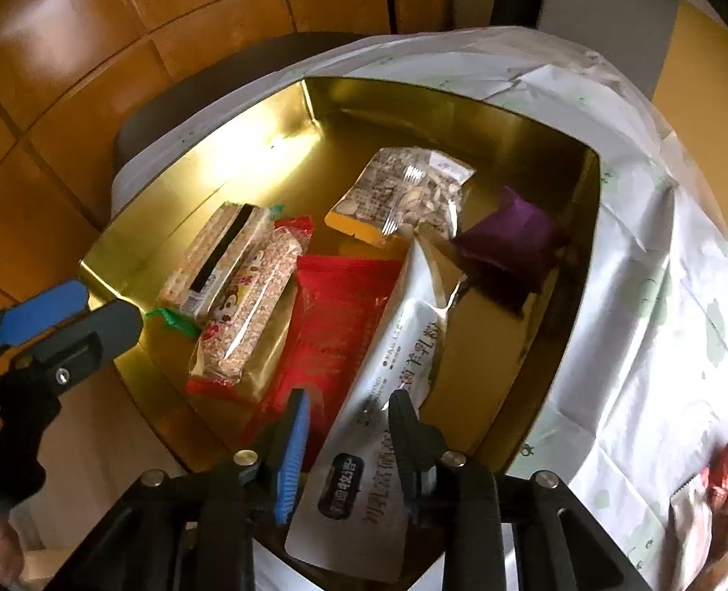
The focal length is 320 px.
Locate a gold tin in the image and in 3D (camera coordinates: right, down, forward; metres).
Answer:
(186,223), at (-0.151, -0.064, 0.235)

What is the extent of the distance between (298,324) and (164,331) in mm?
106

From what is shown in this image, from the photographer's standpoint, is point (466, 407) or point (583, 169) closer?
point (466, 407)

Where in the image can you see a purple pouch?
(509, 244)

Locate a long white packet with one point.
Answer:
(381,418)

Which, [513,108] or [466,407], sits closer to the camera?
[466,407]

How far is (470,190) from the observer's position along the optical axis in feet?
0.685

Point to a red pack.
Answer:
(330, 315)

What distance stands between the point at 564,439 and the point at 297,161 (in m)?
0.281

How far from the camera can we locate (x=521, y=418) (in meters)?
0.097

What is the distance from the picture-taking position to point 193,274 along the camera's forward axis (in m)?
0.178

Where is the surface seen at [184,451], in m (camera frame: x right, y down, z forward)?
(-0.070, 0.061, 0.098)

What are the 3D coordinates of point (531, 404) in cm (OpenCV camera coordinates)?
(6.1, 3.8, 9.8)

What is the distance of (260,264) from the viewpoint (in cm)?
16.5

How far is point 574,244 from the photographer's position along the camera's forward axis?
15.2cm

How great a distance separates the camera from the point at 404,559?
0.273ft

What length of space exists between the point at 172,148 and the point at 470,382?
0.422 meters

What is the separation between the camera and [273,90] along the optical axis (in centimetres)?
36.0

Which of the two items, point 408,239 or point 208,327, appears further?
point 408,239

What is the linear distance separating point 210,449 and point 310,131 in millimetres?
285

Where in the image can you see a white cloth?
[658,315]

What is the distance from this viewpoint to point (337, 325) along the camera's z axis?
0.498ft

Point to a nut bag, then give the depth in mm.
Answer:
(401,198), 175 mm
